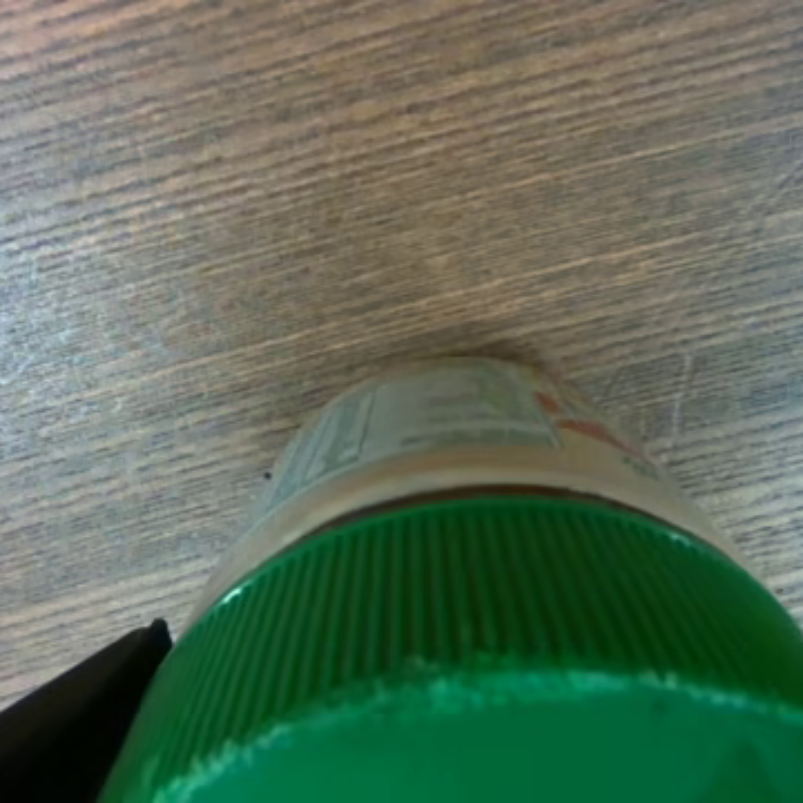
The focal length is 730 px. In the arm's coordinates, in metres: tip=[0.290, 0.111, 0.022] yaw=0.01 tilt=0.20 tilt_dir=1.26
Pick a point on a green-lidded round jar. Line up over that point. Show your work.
Green-lidded round jar: at (494, 643)
Spot straight below the gripper: (442, 551)
Error right in the image: about 0.001 m
Error up in the image: about 0.028 m, ignoring height (the point only appears below the landing spot because of the viewpoint)
Image right, in the arm's axes = (cos(yaw), sin(yaw)) = (cos(0.01), sin(0.01)) = (1.000, 0.010)
Image up, in the arm's axes = (-sin(yaw), cos(yaw)) = (-0.010, 1.000)
Move = error right * image right + error up * image up = 0.001 * (1.000, 0.010) + 0.028 * (-0.010, 1.000) = (0.001, 0.028) m
New position = tip + move = (0.290, 0.111) + (0.001, 0.028) = (0.291, 0.139) m
Distance to move = sqrt(0.001^2 + 0.028^2) = 0.028 m
Lined up already (within 0.02 m)? 0.028 >= 0.02, so no
